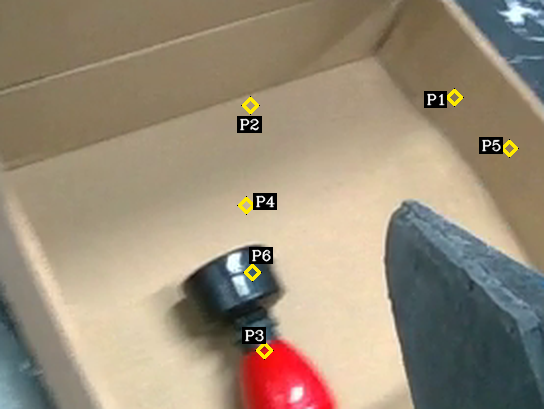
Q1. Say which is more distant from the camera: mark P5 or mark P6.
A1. For mark P5 versus mark P6, the deeper object is mark P5.

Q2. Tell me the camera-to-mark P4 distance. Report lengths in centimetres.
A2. In this image, the depth of mark P4 is roughly 42.0 centimetres.

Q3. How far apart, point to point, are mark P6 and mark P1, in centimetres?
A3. Measured in 3D, the distance from mark P6 to mark P1 is 17.3 centimetres.

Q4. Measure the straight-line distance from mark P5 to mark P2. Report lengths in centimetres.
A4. Going straight from mark P5 to mark P2 covers 13.5 centimetres.

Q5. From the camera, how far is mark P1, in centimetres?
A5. Looking through the camera, mark P1 is about 46.4 centimetres away.

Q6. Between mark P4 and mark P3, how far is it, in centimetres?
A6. A string stretched from mark P3 to mark P4 would measure 8.5 centimetres.

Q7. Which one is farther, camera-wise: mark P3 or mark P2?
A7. Seen from the camera, of mark P3 and mark P2 the further one is mark P2.

